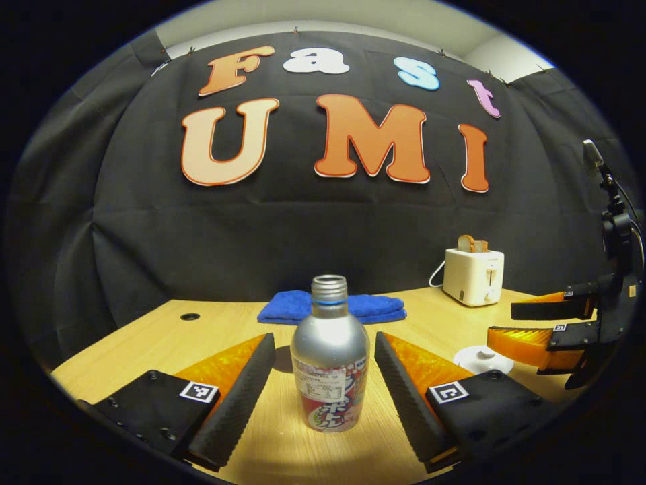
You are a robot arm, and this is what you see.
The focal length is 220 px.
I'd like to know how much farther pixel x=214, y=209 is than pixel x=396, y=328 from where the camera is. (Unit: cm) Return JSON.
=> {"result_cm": 11.7}
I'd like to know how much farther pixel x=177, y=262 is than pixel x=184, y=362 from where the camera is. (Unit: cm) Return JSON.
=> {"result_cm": 26.3}
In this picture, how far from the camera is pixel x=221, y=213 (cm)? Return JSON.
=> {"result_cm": 50.1}
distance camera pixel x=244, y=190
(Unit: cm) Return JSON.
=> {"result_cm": 49.9}
